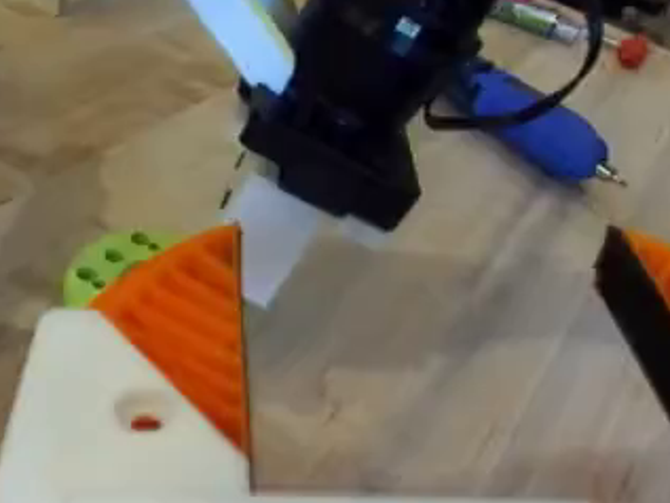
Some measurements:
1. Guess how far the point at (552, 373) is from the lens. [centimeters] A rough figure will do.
Around 43 cm
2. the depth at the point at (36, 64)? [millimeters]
Around 515 mm
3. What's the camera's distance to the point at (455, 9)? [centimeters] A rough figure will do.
Around 25 cm
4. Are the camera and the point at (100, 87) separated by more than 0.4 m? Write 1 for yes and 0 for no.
1
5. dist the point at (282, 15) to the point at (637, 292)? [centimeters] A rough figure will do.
Around 17 cm
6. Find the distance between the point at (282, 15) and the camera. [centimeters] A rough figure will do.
Around 28 cm
